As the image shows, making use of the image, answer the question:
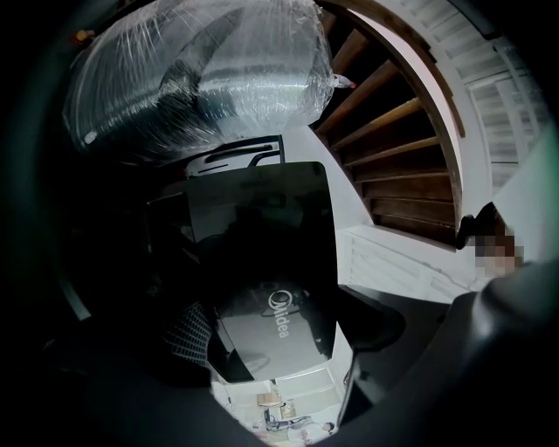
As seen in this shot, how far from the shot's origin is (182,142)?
38.5 centimetres

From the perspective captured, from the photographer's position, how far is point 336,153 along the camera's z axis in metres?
1.52

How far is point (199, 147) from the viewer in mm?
484

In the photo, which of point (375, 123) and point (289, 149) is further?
point (289, 149)

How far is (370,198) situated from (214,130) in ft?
6.68

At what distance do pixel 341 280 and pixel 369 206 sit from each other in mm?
2017

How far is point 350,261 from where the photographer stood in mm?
2669

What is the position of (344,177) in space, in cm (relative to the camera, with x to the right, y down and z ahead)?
(90.6, -61.5, 162.8)

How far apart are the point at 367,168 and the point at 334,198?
56.7cm

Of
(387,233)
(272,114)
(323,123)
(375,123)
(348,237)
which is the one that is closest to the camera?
(272,114)

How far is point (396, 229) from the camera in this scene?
1436 millimetres

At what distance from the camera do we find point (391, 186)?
1162 millimetres

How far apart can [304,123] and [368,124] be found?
2.732 feet

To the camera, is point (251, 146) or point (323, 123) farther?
point (323, 123)

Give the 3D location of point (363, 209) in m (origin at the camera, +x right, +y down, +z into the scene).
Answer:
(1.281, -0.204, 1.758)

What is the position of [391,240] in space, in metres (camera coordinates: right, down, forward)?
(1.462, 0.229, 1.377)

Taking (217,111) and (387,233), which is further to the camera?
(387,233)

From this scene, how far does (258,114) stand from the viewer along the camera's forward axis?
371mm

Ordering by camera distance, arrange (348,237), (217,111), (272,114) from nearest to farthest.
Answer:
1. (217,111)
2. (272,114)
3. (348,237)

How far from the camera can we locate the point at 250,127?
454mm

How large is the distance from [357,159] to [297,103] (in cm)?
127.6

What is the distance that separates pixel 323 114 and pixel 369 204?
4.444ft

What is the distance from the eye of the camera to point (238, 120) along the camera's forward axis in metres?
0.39
